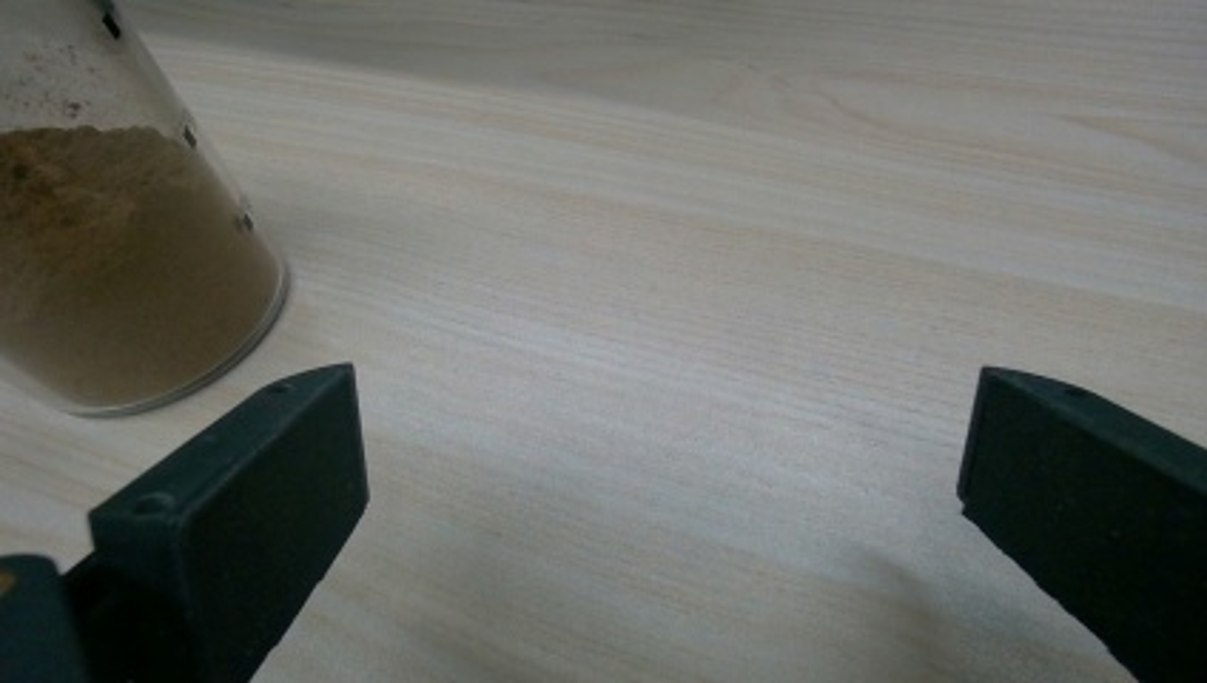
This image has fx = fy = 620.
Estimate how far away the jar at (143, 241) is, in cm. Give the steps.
Actual size ≈ 9.2 cm
Edge pixels: (143, 46), (143, 408)
Size in pixels = 408 − 46 = 362 px
Depth = focal length × actual size / size in pixels = 620 × 9.2 / 362 = 15.8 cm
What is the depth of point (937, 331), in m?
0.173
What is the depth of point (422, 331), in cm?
18.3
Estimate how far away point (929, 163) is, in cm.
21.8
